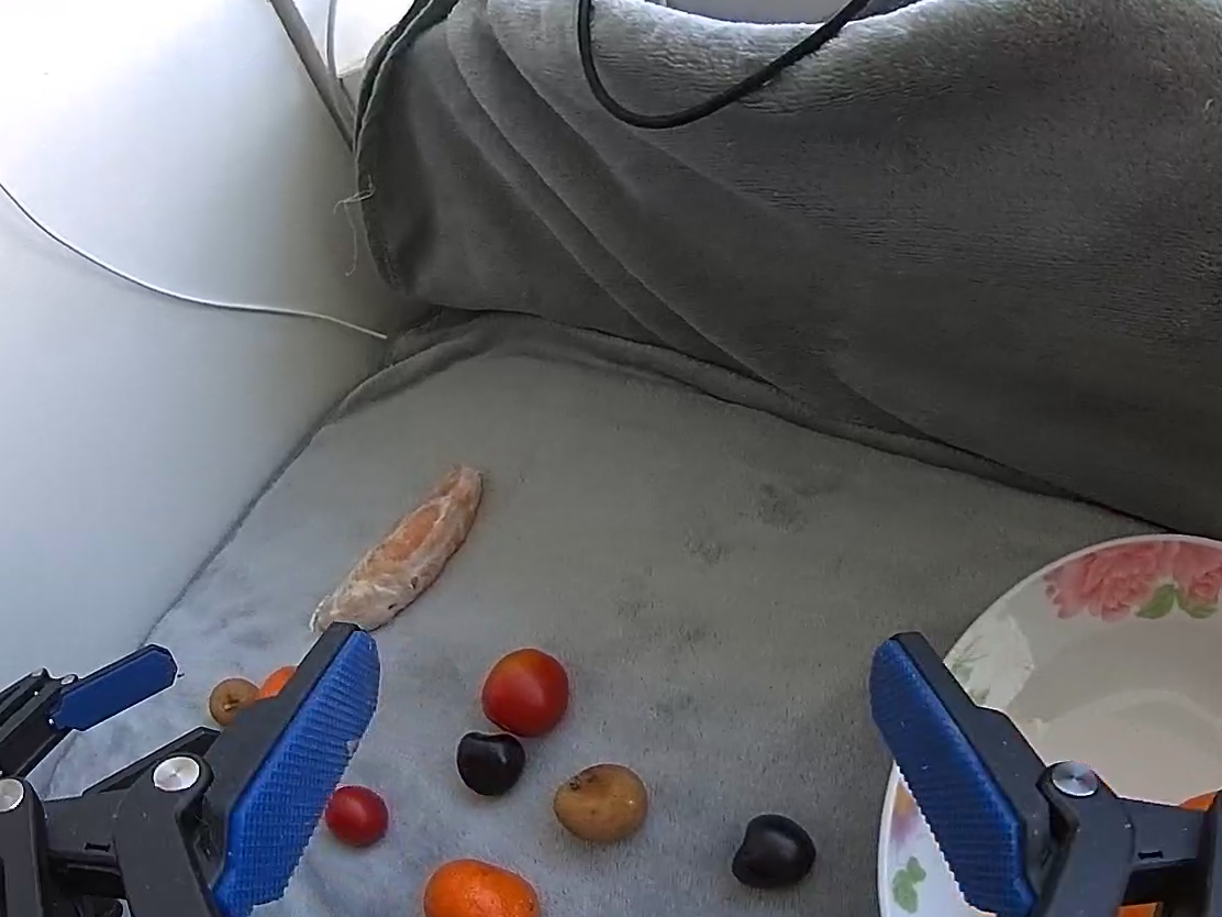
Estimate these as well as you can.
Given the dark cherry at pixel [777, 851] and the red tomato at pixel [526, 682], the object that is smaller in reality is the dark cherry.
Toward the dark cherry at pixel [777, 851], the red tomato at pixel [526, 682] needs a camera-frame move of 0.079 m right, 0.034 m down and 0.062 m back.
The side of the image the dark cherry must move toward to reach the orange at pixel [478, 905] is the left.
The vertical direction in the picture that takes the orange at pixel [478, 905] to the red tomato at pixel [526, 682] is up.
